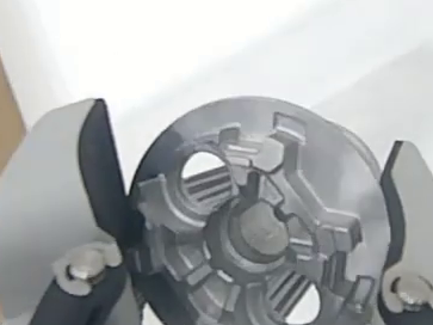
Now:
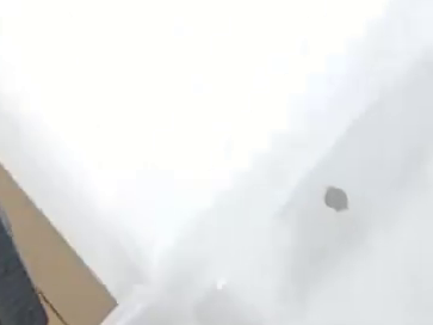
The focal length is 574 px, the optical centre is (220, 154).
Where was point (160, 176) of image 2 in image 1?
[134, 84]
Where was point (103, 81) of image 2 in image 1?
out of view
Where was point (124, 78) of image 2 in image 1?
out of view
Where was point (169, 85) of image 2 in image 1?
out of view
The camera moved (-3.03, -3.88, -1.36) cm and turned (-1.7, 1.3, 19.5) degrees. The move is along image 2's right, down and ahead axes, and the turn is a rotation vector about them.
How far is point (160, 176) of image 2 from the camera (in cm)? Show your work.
In image 1: (134, 84)
Lens distortion: small
Without the rotation = (134, 84) rotated by (1.7, -1.3, -19.5) degrees = (99, 102)
Shift in y = 102 − 176 = -74 px
Pixels from centre = 102 − 154 = -52 px
Depth = (focal length × move down − pixels from centre × move ahead) ÷ shift = (574 × (-3.88) − (-52) × (-1.36)) ÷ (-74) = (-2227.12 − 70.72) ÷ (-74) = -2297.84 ÷ (-74) = 31.1 cm
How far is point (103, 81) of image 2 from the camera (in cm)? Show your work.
In image 1: out of view, so can't triangulate
Estimated depth ≈ 31.9 cm
